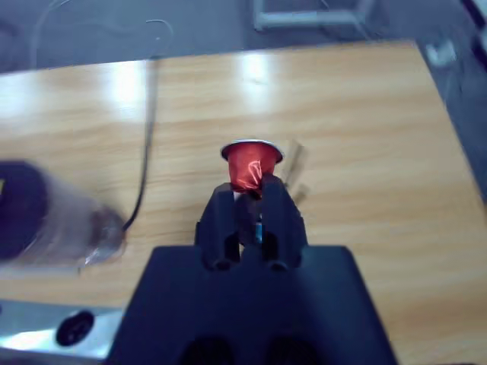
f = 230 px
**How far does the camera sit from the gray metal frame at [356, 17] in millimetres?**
~1529 millimetres

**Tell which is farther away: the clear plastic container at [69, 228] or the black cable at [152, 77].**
The black cable

